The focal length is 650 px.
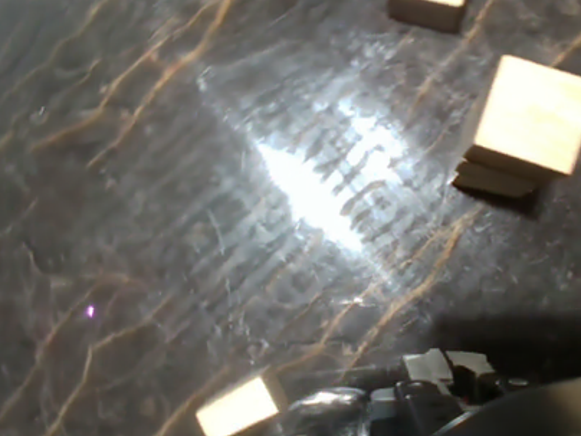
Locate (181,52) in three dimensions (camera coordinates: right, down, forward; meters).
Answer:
(-0.049, -0.075, 0.302)

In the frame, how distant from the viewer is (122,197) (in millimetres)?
302

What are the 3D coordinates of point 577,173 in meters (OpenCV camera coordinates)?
(0.124, -0.019, 0.276)

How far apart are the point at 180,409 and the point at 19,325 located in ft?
0.272

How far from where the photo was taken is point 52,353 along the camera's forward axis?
0.302 metres

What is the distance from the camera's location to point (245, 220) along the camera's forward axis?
0.964 ft

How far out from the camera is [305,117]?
0.962 feet

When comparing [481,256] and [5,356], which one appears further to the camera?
[5,356]

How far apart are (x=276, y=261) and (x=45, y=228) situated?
0.352ft

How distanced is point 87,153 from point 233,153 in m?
0.068

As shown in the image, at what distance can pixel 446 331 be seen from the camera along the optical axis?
279 mm

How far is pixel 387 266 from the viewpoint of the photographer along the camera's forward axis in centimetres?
28.4

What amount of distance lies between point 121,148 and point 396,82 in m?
0.128

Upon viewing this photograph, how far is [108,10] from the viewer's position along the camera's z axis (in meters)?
0.308

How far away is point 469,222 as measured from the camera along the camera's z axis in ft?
0.921

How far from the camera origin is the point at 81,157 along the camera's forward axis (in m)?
0.305

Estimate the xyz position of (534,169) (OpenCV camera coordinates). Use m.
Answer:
(0.078, -0.016, 0.204)

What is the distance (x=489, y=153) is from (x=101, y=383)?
0.654 feet

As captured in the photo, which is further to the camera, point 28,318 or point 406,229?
point 28,318

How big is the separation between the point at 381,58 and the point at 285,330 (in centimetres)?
12.9

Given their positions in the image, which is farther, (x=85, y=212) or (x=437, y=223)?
(x=85, y=212)
